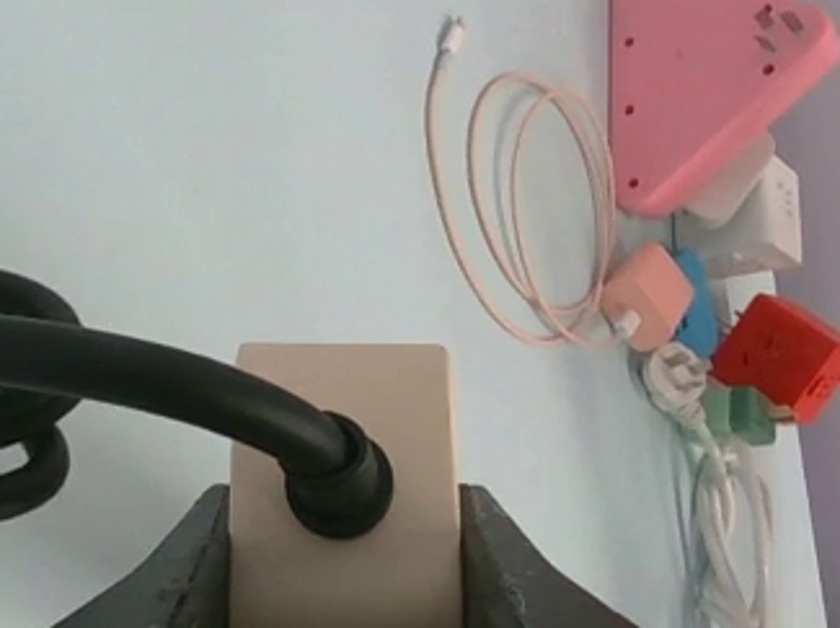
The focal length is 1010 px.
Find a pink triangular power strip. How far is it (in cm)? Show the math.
Pixel: (719, 55)
Endpoints: (611, 86), (812, 86)
Size in pixels = 812 − 611 = 201 px
Actual size ≈ 10.4 cm
Depth = focal length × actual size ÷ size in pixels = 1010 × 10.4 ÷ 201 = 52.3 cm
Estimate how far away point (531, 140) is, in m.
0.50
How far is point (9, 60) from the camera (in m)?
0.28
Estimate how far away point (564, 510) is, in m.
0.49
